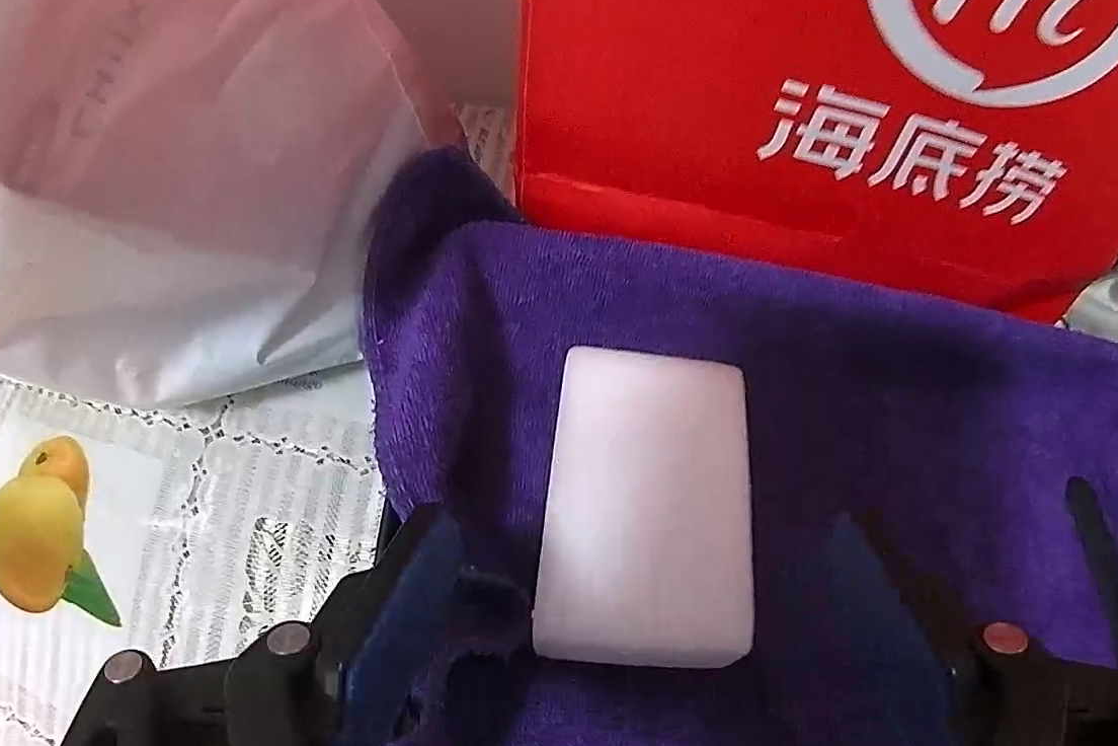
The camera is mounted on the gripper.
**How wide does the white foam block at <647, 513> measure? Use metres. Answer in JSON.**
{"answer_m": 0.049}

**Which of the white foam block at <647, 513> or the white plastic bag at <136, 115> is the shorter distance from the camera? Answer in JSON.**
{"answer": "white plastic bag"}

